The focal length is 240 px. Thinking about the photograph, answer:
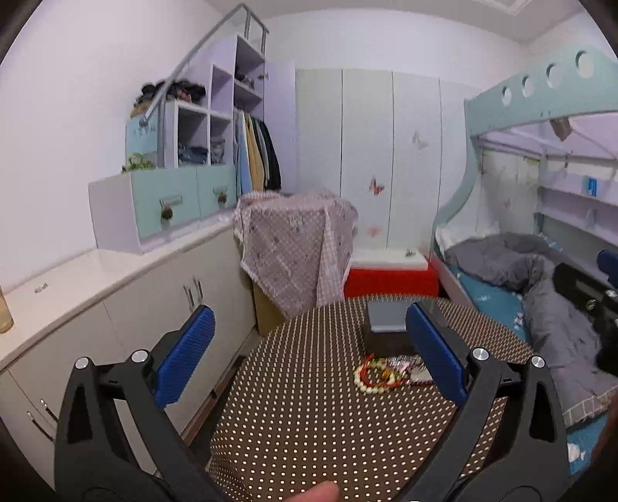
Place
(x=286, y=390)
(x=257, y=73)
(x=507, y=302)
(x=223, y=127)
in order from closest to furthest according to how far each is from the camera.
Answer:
(x=286, y=390), (x=507, y=302), (x=223, y=127), (x=257, y=73)

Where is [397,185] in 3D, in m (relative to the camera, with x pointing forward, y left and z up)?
(1.720, -0.668, 0.408)

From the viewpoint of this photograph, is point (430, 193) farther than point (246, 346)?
Yes

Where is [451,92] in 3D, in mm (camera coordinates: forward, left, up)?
(1409, -1135, 1182)

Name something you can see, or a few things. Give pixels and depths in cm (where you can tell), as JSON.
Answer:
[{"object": "box", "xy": [384, 316], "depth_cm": 38.3}, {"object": "counter", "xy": [96, 277]}]

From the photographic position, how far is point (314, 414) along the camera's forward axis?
0.259 metres

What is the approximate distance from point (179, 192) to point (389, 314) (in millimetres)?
886

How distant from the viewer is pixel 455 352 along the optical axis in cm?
6.6

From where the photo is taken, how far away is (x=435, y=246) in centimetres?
169.6

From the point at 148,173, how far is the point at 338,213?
1046 millimetres

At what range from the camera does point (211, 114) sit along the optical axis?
1021 millimetres

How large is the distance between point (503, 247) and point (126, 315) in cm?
198.8

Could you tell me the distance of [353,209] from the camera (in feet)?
5.561

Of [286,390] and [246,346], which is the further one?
[246,346]

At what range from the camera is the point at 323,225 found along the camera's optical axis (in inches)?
44.82

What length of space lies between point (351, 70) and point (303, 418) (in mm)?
2038

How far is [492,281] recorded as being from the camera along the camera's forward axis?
1.057m

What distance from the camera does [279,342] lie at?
0.415 m
